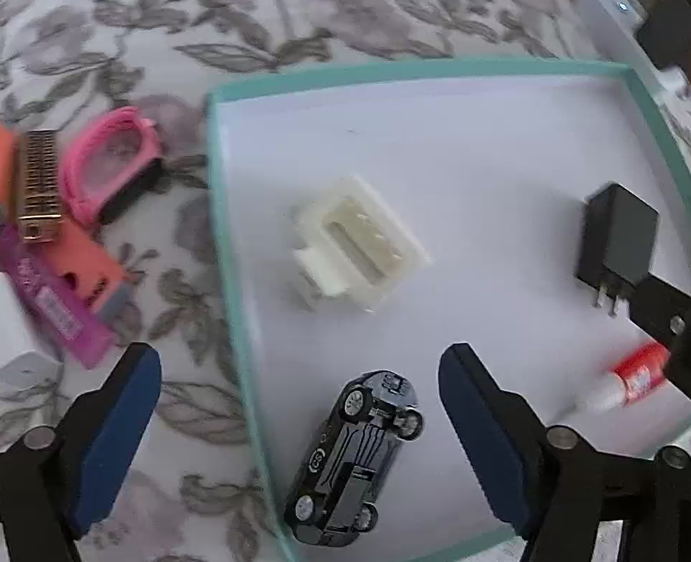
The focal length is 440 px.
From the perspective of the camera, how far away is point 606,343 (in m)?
0.215

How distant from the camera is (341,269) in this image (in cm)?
18.1

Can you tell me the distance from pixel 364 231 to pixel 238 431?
103 millimetres

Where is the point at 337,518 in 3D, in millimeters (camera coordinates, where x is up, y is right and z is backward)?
(-88, -1, -145)

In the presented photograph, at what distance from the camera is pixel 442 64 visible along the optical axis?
0.701 feet

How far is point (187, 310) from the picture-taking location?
19.3cm

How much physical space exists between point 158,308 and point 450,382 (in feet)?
0.462

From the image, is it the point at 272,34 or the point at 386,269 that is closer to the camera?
the point at 386,269

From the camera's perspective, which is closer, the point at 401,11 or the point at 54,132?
the point at 54,132

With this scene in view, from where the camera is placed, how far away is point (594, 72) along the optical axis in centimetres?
24.4

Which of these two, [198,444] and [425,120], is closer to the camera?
[198,444]

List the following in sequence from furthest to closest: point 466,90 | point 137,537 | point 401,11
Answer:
point 401,11, point 466,90, point 137,537

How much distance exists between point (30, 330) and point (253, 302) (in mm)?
102

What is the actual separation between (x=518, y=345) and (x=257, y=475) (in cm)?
13.8

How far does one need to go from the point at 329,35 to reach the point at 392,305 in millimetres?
172

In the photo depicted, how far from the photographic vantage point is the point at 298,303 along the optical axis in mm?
198

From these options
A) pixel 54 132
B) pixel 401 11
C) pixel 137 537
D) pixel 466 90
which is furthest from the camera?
pixel 401 11

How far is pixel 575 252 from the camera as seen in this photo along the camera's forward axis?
22.6 centimetres

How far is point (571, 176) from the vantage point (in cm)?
24.0

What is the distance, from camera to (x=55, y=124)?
206 millimetres

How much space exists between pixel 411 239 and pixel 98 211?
0.145 meters

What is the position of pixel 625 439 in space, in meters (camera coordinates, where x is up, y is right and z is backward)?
(-0.093, 0.161, -0.203)

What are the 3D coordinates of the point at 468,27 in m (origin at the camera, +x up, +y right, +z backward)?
(0.175, 0.092, -0.266)
